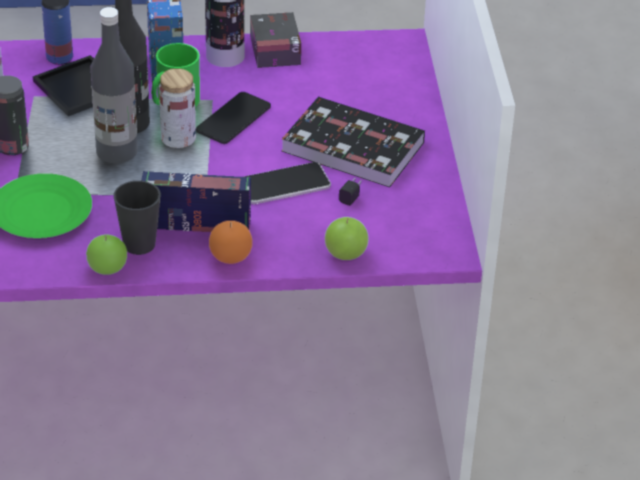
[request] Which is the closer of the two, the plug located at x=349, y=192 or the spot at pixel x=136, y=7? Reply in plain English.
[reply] Looks like the plug located at x=349, y=192.
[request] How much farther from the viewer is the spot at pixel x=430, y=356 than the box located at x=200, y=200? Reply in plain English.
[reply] Just about 0.64 m.
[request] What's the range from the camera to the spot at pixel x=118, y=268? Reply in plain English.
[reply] The spot at pixel x=118, y=268 sits about 3.04 m away.
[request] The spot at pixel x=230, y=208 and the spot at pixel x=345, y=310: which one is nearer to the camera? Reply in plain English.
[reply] The spot at pixel x=230, y=208 is the nearer one.
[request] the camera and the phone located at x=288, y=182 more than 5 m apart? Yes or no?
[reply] no
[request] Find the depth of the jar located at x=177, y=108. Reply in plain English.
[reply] Around 3.27 m.
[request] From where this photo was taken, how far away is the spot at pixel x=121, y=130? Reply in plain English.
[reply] Maybe 3.25 m.
